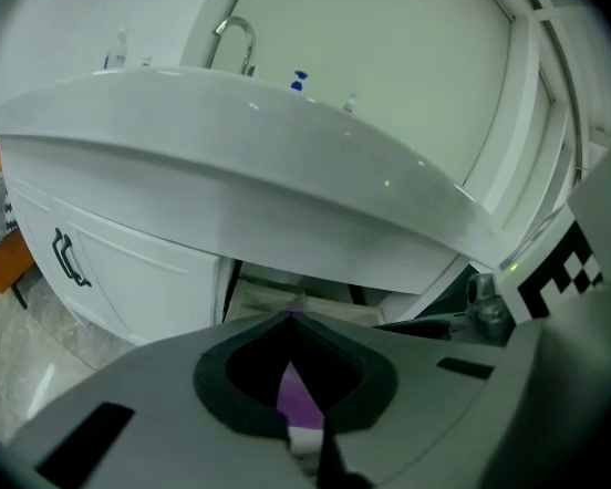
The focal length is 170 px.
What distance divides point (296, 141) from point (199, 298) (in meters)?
0.21

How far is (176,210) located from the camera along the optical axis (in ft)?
0.38

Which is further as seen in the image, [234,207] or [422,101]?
[422,101]

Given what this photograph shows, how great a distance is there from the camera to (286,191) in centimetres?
11.6

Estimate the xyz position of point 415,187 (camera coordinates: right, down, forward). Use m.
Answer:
(0.067, -0.033, 0.089)

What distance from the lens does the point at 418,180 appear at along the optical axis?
0.286ft

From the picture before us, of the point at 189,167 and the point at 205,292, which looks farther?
the point at 205,292

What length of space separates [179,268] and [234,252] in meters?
0.07

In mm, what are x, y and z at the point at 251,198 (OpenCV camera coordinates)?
(-40, -34, 117)

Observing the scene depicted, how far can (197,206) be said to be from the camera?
0.12 meters

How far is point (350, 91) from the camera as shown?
42.7 centimetres

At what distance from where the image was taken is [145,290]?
0.567 ft

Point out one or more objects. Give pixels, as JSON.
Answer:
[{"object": "black handle", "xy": [68, 260]}, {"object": "faucet", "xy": [251, 35]}, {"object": "purple cloth", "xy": [299, 393]}]

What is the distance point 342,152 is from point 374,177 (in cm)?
2.3

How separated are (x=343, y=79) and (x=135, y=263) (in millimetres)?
714

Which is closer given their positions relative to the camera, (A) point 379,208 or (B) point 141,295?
(A) point 379,208

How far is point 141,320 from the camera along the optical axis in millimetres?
223

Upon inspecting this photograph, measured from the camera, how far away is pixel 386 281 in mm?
197
